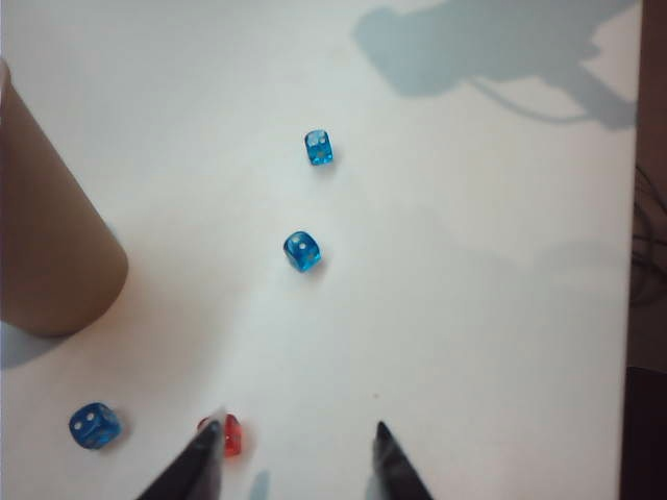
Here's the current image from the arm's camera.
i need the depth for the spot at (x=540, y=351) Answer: 0.169 m.
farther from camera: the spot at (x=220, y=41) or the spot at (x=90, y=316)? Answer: The spot at (x=220, y=41).
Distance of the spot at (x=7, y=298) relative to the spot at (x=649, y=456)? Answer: 0.218 m.
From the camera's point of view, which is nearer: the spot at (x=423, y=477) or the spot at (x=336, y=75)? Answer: The spot at (x=423, y=477).
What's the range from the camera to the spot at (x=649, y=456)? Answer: 0.147 m.
